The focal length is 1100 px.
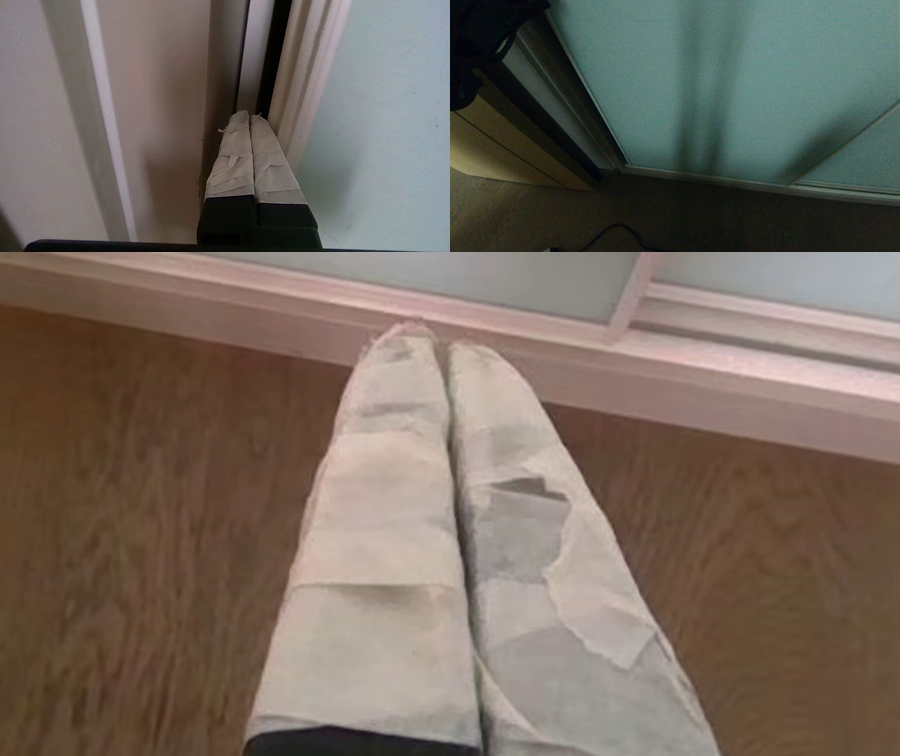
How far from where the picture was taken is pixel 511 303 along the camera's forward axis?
70.6 centimetres

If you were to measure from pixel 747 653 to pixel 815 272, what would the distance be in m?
0.248

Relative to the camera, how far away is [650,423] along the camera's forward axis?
0.783 m

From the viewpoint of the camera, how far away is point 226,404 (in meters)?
0.754

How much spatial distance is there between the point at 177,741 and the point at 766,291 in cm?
44.4

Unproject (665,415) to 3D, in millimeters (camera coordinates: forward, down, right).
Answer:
(771, -62, 147)

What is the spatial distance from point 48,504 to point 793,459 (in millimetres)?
510

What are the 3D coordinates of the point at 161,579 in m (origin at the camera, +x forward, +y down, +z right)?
(0.704, 0.050, -0.189)

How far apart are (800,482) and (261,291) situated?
39.0 cm

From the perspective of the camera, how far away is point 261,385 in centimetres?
76.1

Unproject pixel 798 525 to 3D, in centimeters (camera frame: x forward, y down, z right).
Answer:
(76.8, 1.3, 23.3)

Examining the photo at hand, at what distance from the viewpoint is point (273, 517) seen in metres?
0.727

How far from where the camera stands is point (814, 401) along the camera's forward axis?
2.402 feet

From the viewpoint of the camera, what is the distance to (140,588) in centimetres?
70.1

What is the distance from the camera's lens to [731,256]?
2.061ft

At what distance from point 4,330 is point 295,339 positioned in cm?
21.2

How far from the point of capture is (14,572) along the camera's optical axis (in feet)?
2.279

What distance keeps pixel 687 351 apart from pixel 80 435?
40.7 cm
